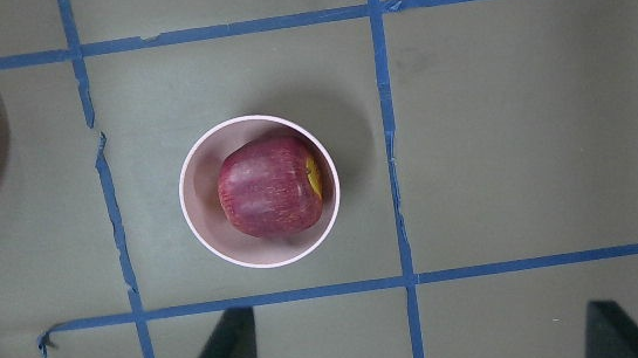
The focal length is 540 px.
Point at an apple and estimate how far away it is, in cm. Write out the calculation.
Position in the image: (269, 178)
Opposite edges: (219, 197), (320, 178)
Apparent size = √((320 - 219)² + (197 - 178)²) = 103 px
Real size ≈ 7.6 cm
Depth = focal length × real size / apparent size = 540 × 7.6 / 103 = 39.8 cm
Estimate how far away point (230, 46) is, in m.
0.440
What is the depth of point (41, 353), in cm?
49.1
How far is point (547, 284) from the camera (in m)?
0.484
